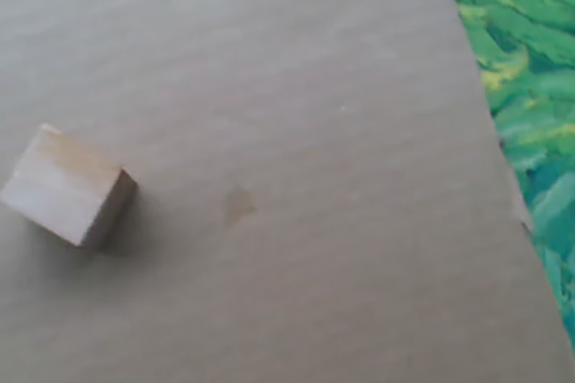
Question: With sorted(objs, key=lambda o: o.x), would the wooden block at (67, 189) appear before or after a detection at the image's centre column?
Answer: before

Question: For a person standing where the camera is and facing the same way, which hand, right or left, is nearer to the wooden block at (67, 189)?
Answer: left

